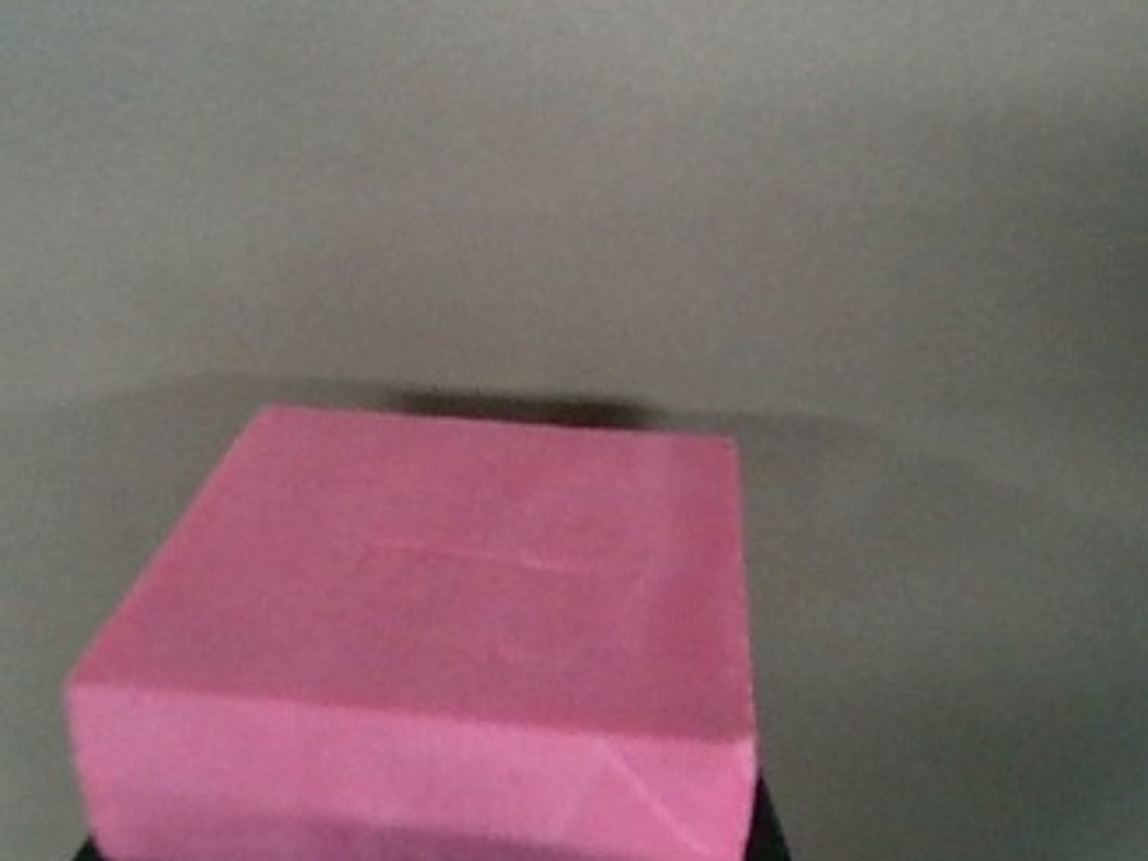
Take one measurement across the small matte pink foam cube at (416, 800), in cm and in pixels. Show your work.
Actual span ≈ 5.8 cm
Edges: (83, 777), (746, 823)
Apparent span = sqrt((746 - 83)^2 + (823 - 777)^2) = 665 px
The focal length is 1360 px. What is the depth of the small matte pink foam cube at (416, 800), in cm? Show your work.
Distance = focal length * actual span / apparent span = 1360 * 5.8 / 665 = 11.9 cm
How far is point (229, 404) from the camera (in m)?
0.191
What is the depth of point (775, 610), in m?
0.200
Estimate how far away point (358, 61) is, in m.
0.171
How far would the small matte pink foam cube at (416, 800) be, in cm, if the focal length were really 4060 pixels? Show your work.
Distance = focal length * actual span / apparent span = 4060 * 5.8 / 665 = 35.4 cm
